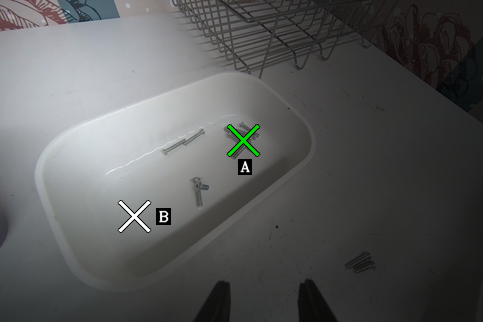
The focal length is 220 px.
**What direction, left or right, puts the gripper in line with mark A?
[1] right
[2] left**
2

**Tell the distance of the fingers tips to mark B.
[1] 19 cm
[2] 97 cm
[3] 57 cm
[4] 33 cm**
1

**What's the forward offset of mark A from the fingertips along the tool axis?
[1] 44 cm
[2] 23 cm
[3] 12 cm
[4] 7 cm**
2

